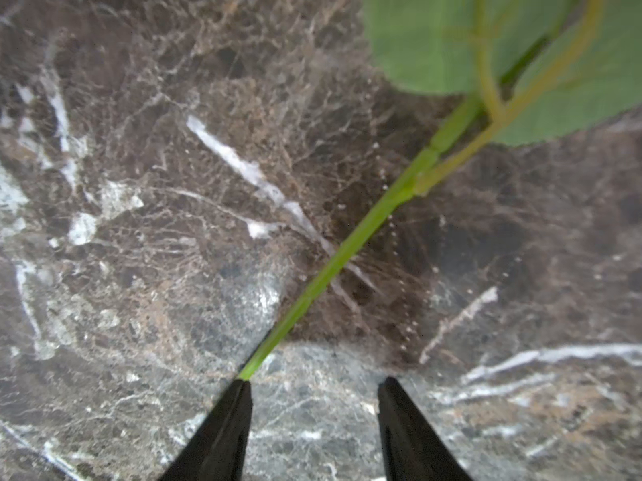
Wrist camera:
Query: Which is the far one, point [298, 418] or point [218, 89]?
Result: In terms of distance to the camera, between point [298, 418] and point [218, 89] the larger belongs to point [298, 418].
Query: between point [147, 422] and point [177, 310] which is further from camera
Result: Between point [177, 310] and point [147, 422], the one that lies farther from the camera is point [147, 422].
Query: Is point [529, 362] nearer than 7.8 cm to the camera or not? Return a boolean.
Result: false
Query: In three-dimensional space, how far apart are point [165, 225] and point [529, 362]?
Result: Going straight from point [165, 225] to point [529, 362] covers 14.5 cm.
